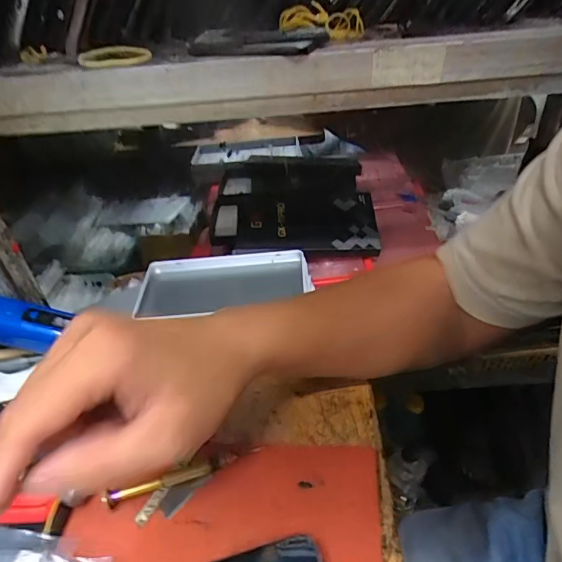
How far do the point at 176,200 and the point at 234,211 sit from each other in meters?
0.193

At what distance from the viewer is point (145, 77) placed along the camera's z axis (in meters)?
0.317

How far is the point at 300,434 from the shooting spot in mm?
335

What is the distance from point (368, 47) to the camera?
0.313 meters

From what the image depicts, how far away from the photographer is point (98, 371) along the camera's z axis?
7.62 inches

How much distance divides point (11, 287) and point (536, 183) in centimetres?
41.2

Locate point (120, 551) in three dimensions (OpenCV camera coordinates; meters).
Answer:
(-0.097, 0.164, 0.274)

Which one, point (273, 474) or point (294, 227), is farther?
point (294, 227)

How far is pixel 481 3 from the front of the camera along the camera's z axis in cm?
33.4

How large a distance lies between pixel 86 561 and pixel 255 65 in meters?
0.328

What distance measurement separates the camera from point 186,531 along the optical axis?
283mm

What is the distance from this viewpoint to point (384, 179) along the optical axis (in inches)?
27.07

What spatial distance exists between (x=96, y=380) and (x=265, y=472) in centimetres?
15.7

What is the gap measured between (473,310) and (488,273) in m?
0.037

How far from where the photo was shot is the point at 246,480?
0.302 m

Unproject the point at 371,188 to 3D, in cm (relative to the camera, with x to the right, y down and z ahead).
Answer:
(13.1, -13.3, 66.0)

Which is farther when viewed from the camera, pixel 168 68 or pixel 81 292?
pixel 81 292

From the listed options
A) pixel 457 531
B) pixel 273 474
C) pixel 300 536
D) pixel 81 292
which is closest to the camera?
pixel 300 536

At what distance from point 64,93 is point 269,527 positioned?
319 millimetres

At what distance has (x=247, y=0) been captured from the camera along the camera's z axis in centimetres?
35.2

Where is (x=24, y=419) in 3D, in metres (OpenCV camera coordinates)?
(-0.101, 0.055, 0.182)

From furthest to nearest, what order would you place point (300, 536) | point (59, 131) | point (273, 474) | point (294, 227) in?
point (294, 227)
point (59, 131)
point (273, 474)
point (300, 536)

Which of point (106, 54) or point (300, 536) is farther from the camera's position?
point (106, 54)
